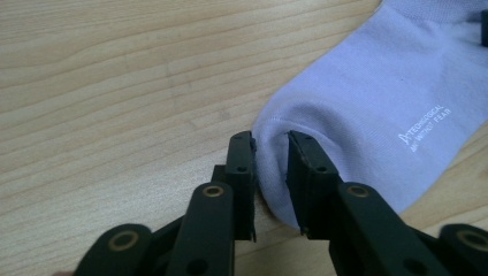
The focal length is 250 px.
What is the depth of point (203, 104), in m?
0.122
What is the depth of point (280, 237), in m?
0.105
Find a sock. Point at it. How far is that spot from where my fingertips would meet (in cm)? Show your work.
Where the fingertips would meet: at (265, 154), depth ≈ 11.4 cm
Sock: at (387, 100), depth ≈ 13.1 cm
Ahead = object depth - fingertip depth = 13.1 - 11.4 = 1.7 cm
Right of the fingertips ≈ 6.6 cm
Down from the fingertips ≈ -2.7 cm
Distance = √(ahead² + right² + down²) = √(1.7² + 6.6² + (-2.7)²) = 7.3 cm
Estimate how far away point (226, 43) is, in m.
0.136
